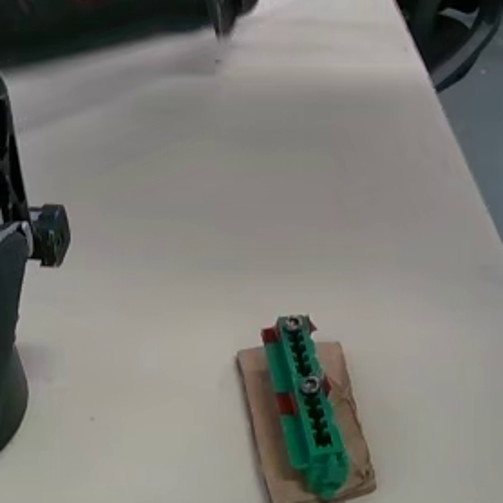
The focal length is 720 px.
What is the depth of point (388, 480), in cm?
17.8
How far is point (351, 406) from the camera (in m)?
0.19
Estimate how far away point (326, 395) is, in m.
0.18
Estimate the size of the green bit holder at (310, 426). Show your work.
Real size: about 4.9 cm
Opposite edges: (282, 317), (329, 497)
Size in pixels = sqrt((329 - 282)^2 + (497 - 317)^2) = 186 px
